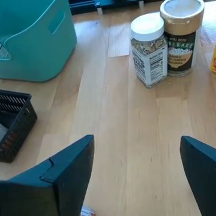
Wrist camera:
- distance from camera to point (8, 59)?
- Approx. 34.6 centimetres
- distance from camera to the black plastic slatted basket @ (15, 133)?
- Approx. 29.7 centimetres
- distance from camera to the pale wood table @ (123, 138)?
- Approx. 29.1 centimetres
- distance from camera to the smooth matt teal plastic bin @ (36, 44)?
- Approx. 32.8 centimetres
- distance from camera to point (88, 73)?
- Approx. 38.8 centimetres
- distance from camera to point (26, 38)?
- Approx. 31.1 centimetres
